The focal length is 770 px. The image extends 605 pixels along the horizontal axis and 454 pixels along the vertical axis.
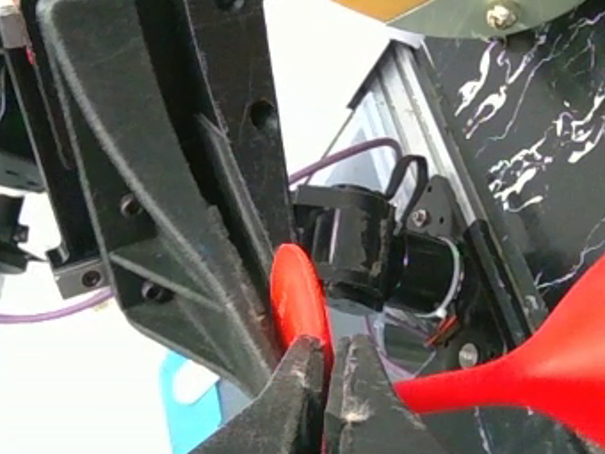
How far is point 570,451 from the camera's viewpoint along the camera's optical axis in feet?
1.509

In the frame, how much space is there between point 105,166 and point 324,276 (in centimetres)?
32.6

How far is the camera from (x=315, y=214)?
53.8 cm

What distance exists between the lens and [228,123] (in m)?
0.206

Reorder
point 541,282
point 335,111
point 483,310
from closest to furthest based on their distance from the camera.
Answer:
point 541,282
point 483,310
point 335,111

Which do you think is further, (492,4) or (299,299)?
(492,4)

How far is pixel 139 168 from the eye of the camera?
0.197m

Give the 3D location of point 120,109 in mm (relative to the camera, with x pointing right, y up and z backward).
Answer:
(-44, 29, -196)

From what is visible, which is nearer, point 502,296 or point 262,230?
point 262,230

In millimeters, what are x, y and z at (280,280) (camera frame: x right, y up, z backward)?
(-5, -13, -188)

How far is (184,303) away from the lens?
0.756 ft

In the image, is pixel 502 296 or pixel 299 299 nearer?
pixel 299 299

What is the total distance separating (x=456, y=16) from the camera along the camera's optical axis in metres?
0.568

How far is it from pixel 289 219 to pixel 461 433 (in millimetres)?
402

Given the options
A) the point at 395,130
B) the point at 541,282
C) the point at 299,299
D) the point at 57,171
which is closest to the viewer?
the point at 299,299

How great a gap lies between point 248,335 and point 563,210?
0.379 metres

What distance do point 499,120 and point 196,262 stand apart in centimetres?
46.0

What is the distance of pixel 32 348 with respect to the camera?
2290 millimetres

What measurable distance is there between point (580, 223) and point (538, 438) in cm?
14.4

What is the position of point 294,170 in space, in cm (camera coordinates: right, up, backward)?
(-0.7, 6.6, -91.0)

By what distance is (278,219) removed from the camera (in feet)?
0.678

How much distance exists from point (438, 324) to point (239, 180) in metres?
0.417

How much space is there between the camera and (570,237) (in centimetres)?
50.2
